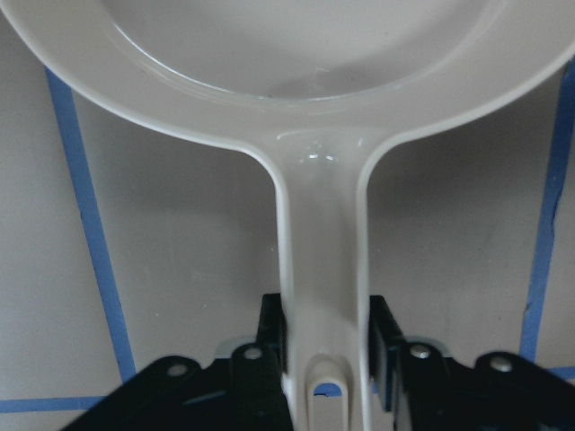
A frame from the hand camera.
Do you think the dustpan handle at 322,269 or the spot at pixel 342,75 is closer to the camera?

The dustpan handle at 322,269.

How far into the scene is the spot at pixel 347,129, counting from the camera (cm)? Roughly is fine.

15 cm.

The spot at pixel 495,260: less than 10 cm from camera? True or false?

False.

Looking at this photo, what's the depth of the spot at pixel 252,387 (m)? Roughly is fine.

0.09 m.

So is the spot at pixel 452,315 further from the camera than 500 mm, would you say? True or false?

False.

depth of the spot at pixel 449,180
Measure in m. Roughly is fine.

0.21 m.

